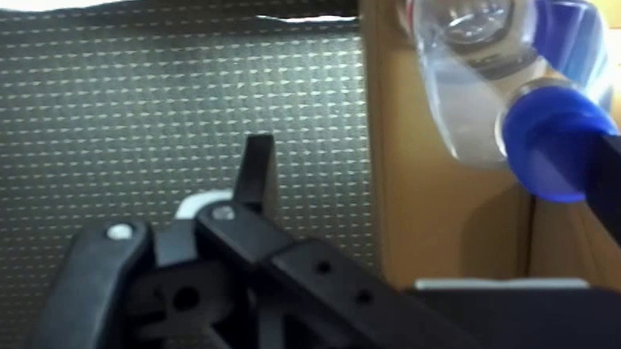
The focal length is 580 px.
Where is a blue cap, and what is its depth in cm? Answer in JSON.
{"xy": [554, 120], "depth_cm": 16.2}
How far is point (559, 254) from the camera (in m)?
0.34
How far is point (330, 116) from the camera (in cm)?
108.6
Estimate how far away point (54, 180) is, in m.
1.16
